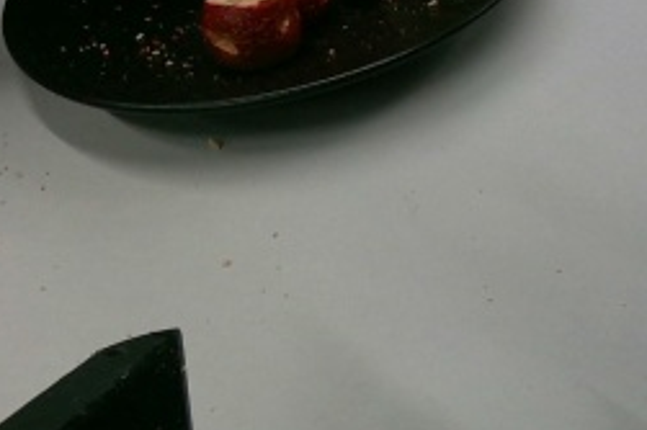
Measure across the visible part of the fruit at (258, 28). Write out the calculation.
Real span: about 3.1 cm
Endpoints: (202, 28), (302, 28)
Span in pixels = 302 - 202 = 100 px
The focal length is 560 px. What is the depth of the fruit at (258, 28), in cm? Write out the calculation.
Depth = focal length * real span / span in pixels = 560 * 3.1 / 100 = 17.4 cm
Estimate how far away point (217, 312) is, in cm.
14.7
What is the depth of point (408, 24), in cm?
18.3
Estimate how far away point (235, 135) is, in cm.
18.7
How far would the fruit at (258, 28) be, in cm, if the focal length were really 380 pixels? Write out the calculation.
Depth = focal length * real span / span in pixels = 380 * 3.1 / 100 = 11.8 cm
